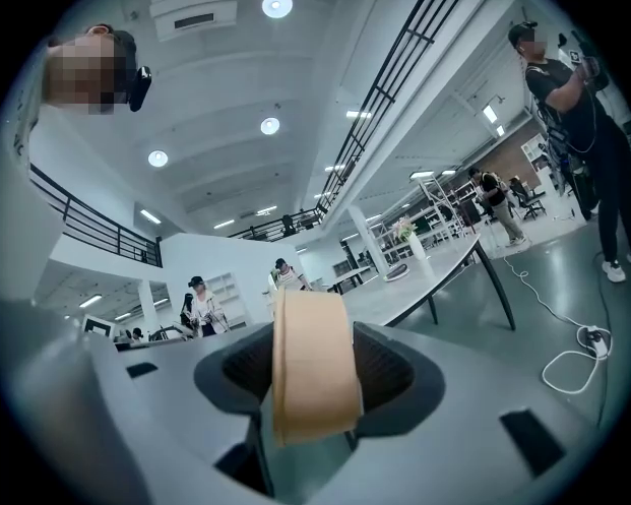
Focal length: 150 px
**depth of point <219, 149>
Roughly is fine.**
The depth is 167 in.

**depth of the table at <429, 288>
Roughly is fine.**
The depth is 18 in.

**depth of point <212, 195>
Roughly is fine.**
The depth is 232 in.

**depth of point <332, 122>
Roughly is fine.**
The depth is 176 in.

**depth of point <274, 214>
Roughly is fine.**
The depth is 359 in.

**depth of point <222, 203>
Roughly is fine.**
The depth is 259 in.

